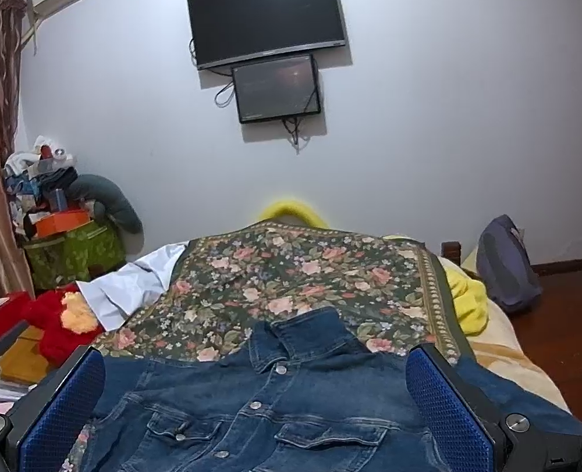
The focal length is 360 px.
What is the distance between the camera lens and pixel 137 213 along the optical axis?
6.447ft

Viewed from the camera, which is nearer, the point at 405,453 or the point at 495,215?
the point at 405,453

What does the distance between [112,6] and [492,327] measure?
7.623 ft

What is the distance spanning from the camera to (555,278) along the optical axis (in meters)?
1.680

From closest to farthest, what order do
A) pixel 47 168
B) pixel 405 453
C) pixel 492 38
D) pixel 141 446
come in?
pixel 405 453 → pixel 141 446 → pixel 492 38 → pixel 47 168

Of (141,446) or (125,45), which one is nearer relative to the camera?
(141,446)

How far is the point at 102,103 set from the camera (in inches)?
70.36

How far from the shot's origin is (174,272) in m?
1.016

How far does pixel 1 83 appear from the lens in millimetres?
1557

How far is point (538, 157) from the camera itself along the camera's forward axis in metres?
1.566

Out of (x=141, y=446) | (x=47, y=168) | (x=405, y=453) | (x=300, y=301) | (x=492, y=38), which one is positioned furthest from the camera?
(x=47, y=168)

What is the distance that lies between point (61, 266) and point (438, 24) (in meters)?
2.317

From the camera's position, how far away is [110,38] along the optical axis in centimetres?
165.7

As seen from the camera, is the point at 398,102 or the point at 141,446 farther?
the point at 398,102

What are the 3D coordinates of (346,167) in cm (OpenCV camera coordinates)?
(28.0, -33.9, 175.2)

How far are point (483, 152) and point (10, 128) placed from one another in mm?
2830

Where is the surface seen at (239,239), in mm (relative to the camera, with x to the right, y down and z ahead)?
(-161, 10, 1113)

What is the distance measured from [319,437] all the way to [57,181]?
1.840 m

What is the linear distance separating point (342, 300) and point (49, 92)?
225.1cm

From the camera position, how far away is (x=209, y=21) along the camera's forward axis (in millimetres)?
1536

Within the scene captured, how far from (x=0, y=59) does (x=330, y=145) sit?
84.63 inches

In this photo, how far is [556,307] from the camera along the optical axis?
4.725ft

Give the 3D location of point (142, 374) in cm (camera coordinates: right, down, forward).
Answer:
(-26.9, 25.6, 58.3)
